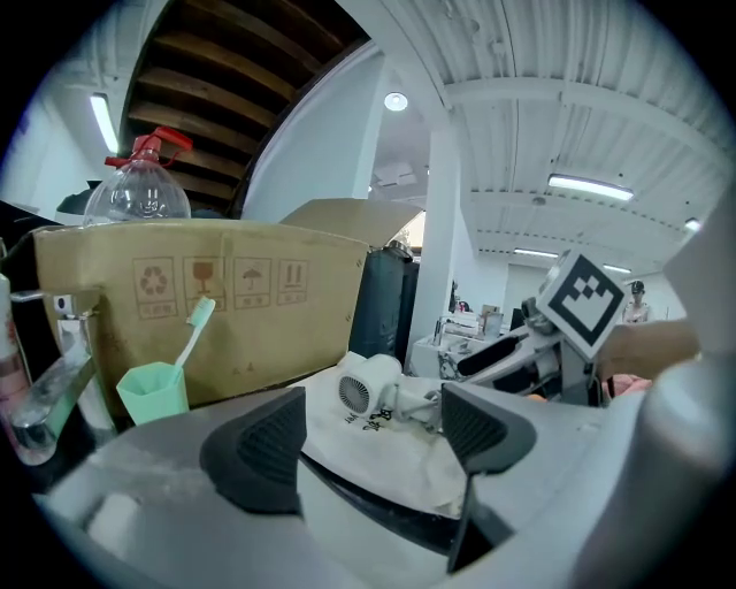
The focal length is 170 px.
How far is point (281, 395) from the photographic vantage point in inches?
2.76

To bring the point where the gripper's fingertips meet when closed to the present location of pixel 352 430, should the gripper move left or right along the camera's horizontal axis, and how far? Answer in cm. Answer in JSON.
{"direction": "left", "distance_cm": 3.4}

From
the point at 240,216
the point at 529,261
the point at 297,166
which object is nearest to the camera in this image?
the point at 297,166

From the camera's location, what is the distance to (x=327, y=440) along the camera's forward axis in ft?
0.553

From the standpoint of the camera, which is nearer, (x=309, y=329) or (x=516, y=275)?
(x=309, y=329)

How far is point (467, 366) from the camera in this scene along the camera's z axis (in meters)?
0.218

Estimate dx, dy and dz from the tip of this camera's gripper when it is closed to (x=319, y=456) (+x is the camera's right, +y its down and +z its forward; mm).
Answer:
(-65, 116, 34)

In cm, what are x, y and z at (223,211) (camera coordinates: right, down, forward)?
(-160.4, -95.0, 141.4)

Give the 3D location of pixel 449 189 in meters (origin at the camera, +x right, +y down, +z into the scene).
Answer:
(0.607, -0.872, 1.178)

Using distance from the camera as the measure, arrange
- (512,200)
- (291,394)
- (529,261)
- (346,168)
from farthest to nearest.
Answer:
(529,261) → (512,200) → (346,168) → (291,394)

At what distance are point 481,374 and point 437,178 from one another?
1.582m

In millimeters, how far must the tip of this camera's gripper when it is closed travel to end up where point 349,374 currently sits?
143

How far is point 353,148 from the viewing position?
2.087 feet

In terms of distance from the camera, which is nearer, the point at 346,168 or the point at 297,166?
the point at 346,168

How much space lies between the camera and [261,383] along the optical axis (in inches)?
9.78

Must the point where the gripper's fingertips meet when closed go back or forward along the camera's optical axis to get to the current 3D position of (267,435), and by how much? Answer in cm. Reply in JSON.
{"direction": "back", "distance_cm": 6.0}

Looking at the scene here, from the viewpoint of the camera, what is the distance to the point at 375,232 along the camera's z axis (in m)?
0.422

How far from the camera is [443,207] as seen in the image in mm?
1207

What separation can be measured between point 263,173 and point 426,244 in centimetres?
166.6

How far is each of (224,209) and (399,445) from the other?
7.643 feet

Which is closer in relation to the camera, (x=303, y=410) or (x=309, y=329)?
(x=303, y=410)

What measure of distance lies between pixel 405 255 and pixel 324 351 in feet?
2.991

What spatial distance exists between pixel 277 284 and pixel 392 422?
0.255m

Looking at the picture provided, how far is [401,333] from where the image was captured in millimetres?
1396

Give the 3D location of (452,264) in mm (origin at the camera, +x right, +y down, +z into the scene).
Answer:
(607, -265, 1233)

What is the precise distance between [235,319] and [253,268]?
7.2 cm

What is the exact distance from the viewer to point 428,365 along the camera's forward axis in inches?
30.09
